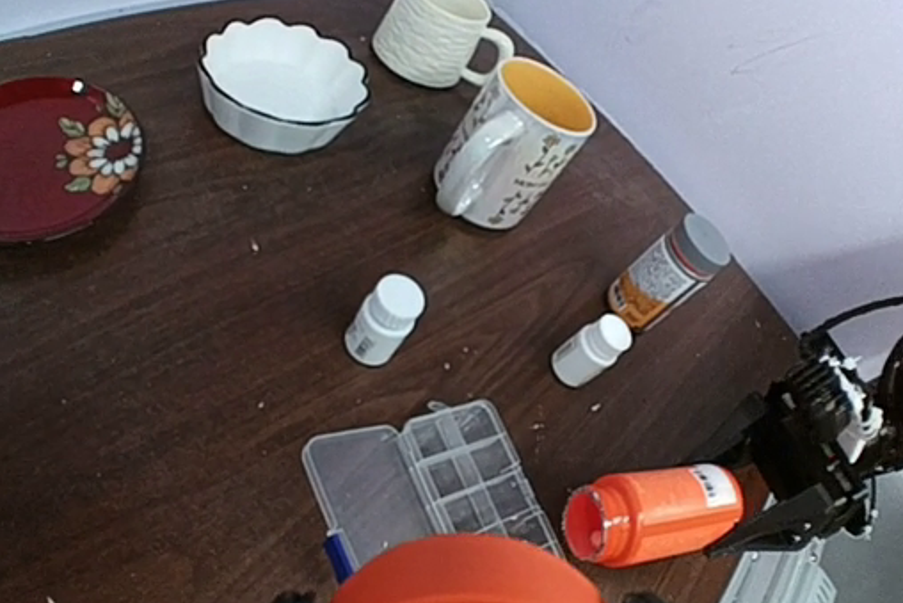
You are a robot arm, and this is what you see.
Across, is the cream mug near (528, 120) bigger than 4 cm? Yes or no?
Yes
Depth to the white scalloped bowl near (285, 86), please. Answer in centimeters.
That's 47.1 cm.
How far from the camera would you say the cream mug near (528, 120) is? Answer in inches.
Roughly 15.8 in from the viewpoint.
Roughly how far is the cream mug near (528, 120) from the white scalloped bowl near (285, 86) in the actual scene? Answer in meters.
~0.217 m
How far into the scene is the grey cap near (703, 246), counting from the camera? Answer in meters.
The camera is 0.436 m from the grey cap near (703, 246).
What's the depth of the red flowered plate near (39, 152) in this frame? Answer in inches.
12.9 in or so.
